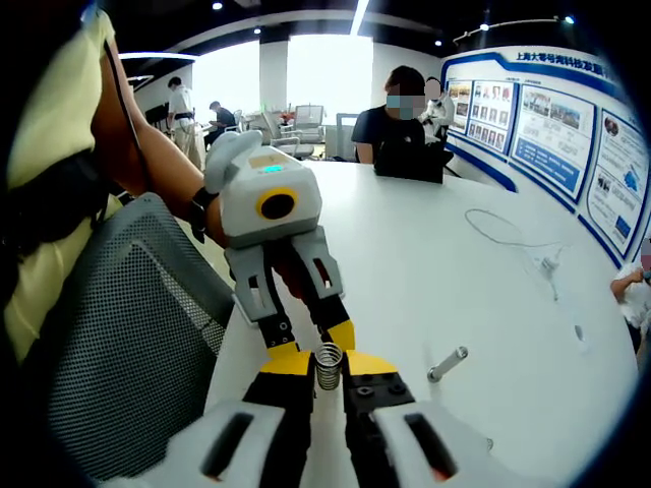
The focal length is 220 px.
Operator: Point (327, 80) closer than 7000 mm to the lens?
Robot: yes
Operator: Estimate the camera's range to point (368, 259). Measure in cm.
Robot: Depth: 30.8 cm.
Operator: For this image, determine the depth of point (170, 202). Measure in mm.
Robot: About 212 mm.
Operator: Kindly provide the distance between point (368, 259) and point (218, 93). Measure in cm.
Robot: 513.3 cm
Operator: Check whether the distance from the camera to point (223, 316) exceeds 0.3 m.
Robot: no
